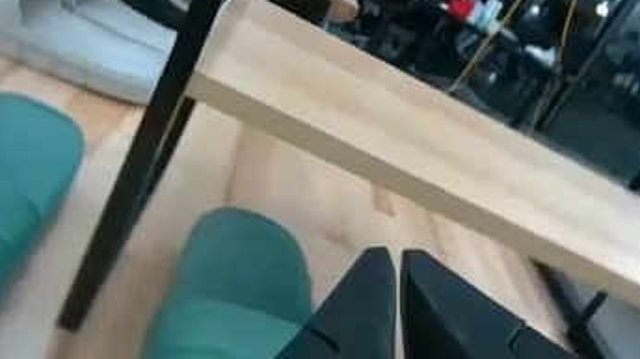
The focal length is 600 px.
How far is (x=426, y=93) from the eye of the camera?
0.428 metres

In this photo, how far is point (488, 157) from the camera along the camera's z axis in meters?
0.360

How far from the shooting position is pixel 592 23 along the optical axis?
14.954 feet

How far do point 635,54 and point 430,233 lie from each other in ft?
15.662

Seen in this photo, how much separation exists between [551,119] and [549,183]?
4.806 meters

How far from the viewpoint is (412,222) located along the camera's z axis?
2.021ft

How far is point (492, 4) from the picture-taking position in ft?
14.973

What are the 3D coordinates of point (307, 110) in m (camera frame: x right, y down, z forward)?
(-0.005, -0.031, 0.272)

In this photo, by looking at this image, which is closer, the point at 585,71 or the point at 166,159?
the point at 166,159

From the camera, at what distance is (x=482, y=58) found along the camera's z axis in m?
4.706

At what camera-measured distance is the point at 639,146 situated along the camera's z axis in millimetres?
4720

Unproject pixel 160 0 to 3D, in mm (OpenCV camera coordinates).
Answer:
(-183, -207, 706)

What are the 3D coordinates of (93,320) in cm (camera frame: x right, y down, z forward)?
(-11.4, 7.1, 31.3)

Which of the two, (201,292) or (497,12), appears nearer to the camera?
(201,292)

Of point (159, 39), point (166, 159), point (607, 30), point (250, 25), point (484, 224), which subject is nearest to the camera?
point (484, 224)

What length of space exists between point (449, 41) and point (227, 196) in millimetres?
4439

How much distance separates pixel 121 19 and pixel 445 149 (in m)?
0.417

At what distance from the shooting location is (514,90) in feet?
15.691

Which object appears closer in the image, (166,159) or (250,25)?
(250,25)

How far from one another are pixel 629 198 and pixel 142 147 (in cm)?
38.5

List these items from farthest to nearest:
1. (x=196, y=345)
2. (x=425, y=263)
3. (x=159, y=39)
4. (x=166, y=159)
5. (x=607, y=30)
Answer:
1. (x=607, y=30)
2. (x=159, y=39)
3. (x=166, y=159)
4. (x=196, y=345)
5. (x=425, y=263)

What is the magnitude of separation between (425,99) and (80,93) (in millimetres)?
284

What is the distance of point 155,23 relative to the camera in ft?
2.154
